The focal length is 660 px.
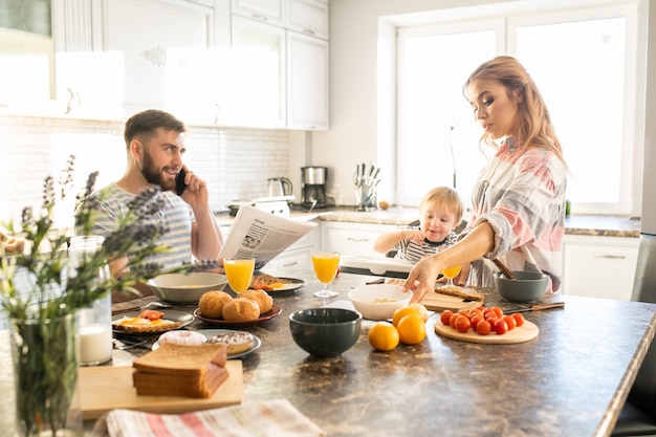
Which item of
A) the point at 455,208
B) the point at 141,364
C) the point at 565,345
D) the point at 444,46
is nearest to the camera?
the point at 141,364

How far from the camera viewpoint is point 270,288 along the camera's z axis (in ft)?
6.77

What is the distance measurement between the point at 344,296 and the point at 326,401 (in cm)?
89

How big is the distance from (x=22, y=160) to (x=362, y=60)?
265cm

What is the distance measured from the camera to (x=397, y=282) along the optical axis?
211 centimetres

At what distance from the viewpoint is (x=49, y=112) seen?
10.6 ft

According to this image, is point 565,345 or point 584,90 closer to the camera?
point 565,345

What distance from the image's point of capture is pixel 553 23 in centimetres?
461

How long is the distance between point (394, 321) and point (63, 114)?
7.87ft

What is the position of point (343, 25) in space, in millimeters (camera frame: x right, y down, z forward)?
(119, -1510, 5176)

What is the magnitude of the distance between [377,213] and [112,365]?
11.7ft

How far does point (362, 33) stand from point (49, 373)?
457 centimetres

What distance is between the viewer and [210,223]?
287 cm

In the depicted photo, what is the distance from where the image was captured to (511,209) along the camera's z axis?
2.06m

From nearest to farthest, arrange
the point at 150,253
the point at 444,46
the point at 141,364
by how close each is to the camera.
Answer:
the point at 150,253
the point at 141,364
the point at 444,46

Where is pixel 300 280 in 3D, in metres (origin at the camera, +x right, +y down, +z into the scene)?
(-0.09, 0.21, 2.21)

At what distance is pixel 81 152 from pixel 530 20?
3.17 m

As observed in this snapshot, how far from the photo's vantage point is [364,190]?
16.5ft

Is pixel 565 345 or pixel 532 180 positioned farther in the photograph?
pixel 532 180

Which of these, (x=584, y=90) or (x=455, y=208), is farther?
(x=584, y=90)

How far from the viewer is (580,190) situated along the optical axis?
15.1 feet

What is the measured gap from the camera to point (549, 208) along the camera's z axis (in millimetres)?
2166

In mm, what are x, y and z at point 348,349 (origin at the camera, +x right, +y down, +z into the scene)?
(44, 283, 1428)
